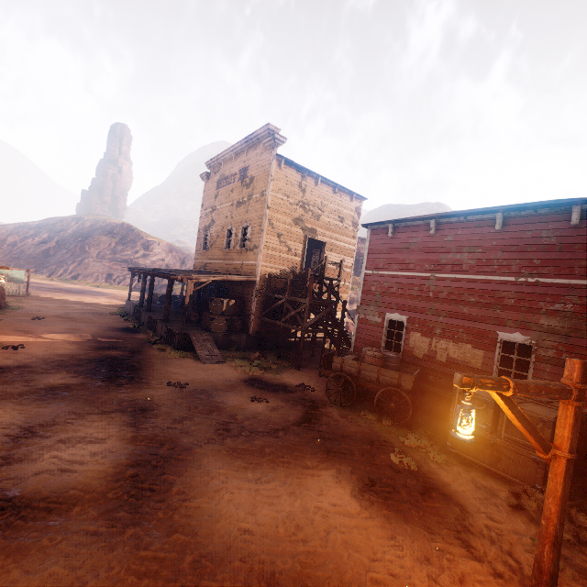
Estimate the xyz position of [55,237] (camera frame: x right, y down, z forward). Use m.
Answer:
(-49.87, -11.82, 61.50)

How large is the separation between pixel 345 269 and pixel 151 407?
15.8 metres

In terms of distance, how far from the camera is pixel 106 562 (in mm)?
3738

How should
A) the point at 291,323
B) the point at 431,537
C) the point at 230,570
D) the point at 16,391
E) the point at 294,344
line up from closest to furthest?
the point at 230,570 → the point at 431,537 → the point at 16,391 → the point at 291,323 → the point at 294,344

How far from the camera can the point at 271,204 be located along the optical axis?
16625 millimetres

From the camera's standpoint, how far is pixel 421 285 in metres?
11.2

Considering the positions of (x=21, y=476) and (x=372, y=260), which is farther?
(x=372, y=260)

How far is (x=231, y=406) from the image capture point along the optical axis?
8898 millimetres

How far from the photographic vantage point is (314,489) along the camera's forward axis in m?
5.68

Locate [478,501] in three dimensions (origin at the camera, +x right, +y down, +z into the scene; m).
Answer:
(3.78, 4.25, 6.01)

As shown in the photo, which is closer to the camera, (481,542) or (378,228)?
(481,542)

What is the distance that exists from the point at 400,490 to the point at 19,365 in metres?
12.1

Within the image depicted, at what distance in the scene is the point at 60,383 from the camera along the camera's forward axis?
8836 mm

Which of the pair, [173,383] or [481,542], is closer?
[481,542]

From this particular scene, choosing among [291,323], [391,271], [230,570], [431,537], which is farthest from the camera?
[291,323]

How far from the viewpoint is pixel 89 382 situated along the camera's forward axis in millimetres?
9273

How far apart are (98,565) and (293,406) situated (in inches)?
252

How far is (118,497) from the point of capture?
482 centimetres

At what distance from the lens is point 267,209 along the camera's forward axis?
1647 centimetres

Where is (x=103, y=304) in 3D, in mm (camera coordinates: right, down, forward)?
(-17690, 980, 27281)

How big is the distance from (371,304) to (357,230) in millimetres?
10095

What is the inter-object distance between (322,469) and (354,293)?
3163 centimetres

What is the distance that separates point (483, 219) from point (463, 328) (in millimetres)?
3685
